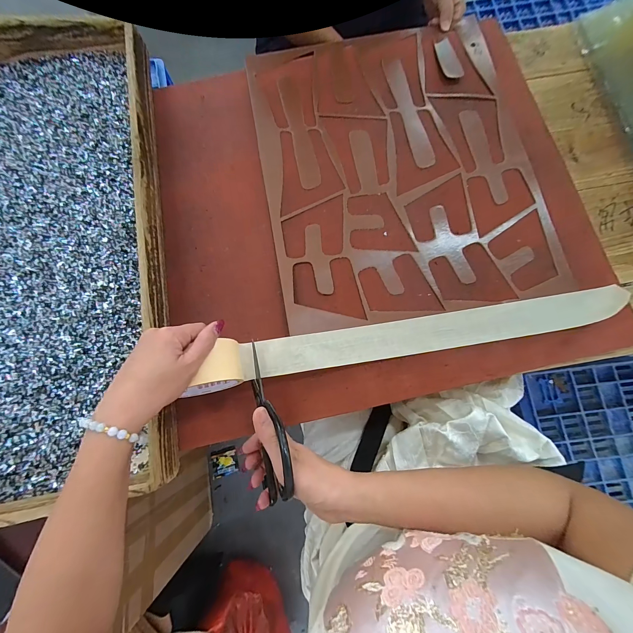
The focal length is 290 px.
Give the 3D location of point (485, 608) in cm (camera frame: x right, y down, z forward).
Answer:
(10.7, 18.4, 18.2)

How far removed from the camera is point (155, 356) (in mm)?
282

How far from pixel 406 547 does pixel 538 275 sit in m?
0.390

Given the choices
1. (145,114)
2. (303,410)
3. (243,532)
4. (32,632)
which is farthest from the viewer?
(243,532)

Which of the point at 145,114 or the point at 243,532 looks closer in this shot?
the point at 145,114

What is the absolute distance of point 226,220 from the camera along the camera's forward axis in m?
0.447

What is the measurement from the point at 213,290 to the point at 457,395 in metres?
0.407

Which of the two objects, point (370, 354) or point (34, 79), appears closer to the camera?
point (370, 354)

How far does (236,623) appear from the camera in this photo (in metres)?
0.780

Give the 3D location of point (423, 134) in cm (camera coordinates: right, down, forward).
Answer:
(17.2, -29.2, 46.3)

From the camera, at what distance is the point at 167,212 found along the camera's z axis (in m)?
0.450

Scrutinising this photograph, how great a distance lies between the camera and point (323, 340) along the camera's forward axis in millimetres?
401

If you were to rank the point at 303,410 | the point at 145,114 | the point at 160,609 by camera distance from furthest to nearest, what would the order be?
the point at 160,609, the point at 145,114, the point at 303,410

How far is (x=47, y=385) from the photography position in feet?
1.250

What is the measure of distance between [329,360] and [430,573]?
0.760 feet

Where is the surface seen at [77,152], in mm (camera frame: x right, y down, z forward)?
(-373, -255, 451)

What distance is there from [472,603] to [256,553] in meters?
1.095

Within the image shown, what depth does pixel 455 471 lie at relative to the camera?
0.288m

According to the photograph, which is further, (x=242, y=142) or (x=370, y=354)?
(x=242, y=142)

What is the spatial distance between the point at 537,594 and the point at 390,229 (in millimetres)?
398

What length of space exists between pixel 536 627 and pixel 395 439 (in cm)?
26.5

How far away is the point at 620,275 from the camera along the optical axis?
16.31 inches

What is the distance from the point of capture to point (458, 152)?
456 mm
